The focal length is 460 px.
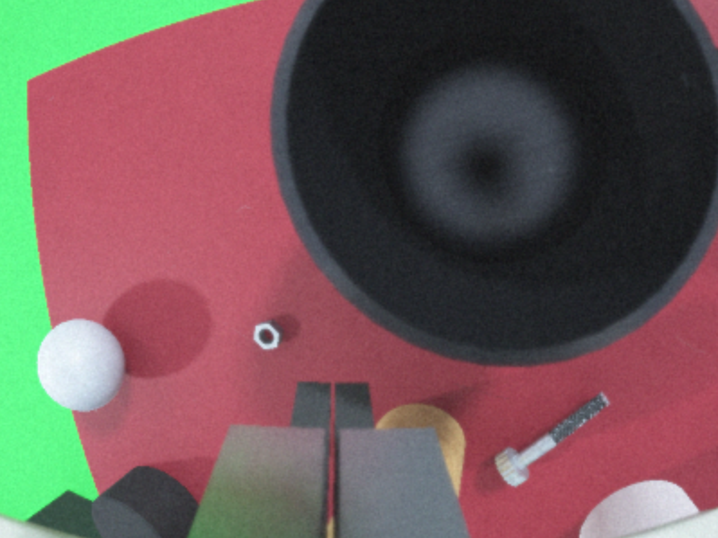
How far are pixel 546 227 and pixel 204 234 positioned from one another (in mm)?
124

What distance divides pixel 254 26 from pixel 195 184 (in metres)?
0.065

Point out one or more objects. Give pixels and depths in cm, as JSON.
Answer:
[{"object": "nut", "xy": [263, 339], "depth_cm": 17.0}, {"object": "mug", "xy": [506, 132], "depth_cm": 13.1}, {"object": "bolt", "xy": [519, 463], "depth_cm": 14.6}, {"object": "ball", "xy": [81, 364], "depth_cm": 16.2}, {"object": "cylinder", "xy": [146, 511], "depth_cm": 17.9}]

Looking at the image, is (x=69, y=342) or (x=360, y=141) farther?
(x=69, y=342)

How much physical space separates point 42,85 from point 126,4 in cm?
92.2

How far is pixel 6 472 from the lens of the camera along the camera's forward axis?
4.808ft

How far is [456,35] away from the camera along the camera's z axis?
128 millimetres

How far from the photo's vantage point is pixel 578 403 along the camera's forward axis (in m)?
0.146

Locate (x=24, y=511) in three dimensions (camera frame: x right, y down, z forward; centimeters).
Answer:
(-153.5, 116.4, 151.0)

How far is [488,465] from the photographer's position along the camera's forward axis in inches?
6.29

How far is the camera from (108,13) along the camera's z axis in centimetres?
85.8

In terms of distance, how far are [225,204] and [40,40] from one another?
4.197 feet

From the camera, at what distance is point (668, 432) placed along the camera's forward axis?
0.138m

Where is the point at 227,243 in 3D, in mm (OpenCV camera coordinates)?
(-50, -10, 169)

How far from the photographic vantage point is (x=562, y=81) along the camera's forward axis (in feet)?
0.403

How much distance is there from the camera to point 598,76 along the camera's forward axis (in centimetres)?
10.9
